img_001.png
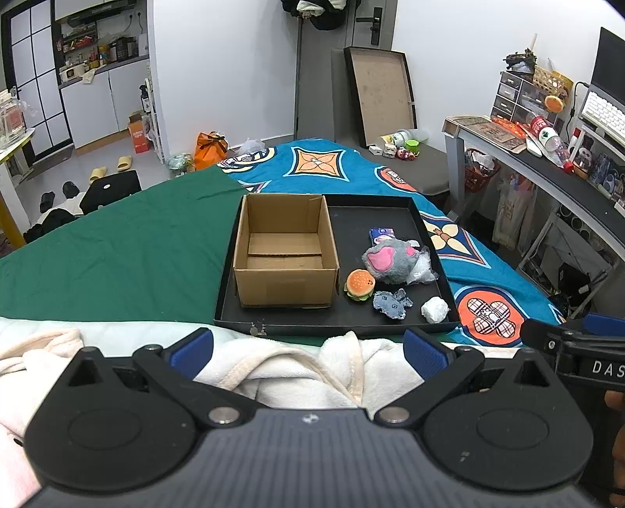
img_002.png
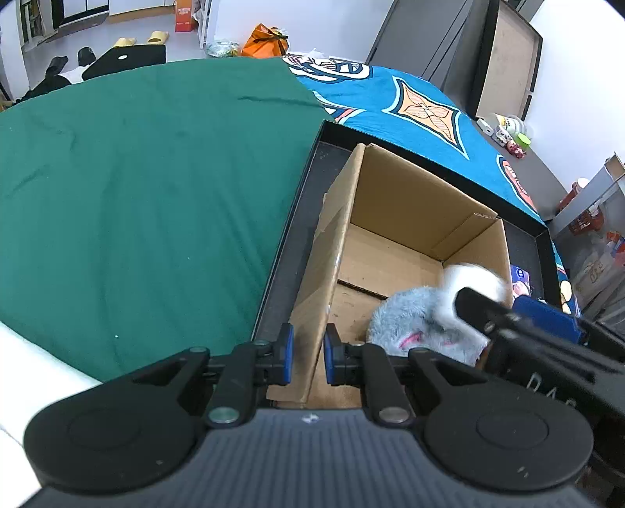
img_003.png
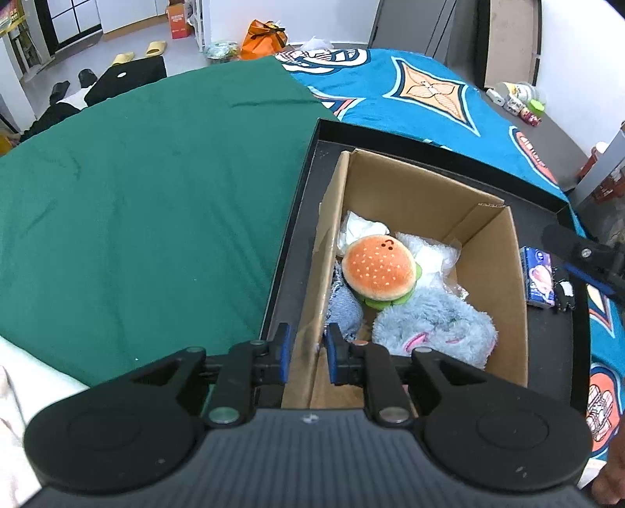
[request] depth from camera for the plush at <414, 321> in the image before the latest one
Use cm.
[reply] 17.9 cm.
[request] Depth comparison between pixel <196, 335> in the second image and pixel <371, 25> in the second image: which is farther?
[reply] Pixel <371, 25> in the second image.
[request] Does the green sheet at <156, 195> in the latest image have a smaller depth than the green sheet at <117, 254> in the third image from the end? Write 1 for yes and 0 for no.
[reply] 1
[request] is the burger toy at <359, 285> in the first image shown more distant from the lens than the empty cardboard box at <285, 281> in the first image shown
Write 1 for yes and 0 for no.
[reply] 1
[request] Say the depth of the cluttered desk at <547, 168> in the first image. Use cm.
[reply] 45.1 cm.
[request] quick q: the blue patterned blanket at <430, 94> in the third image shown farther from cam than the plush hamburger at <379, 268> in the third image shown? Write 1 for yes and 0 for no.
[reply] 1
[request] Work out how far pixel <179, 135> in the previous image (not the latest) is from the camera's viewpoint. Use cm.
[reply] 29.9 cm.
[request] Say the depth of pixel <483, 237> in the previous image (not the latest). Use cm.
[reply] 23.0 cm.
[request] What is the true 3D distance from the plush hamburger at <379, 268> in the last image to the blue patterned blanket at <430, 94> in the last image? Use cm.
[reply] 41.0 cm.
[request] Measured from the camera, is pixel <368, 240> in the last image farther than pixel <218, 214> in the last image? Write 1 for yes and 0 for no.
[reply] 0
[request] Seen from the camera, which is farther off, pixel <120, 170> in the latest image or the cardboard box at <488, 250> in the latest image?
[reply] Pixel <120, 170> in the latest image.
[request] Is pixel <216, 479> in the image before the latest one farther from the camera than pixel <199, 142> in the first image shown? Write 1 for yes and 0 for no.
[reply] 0
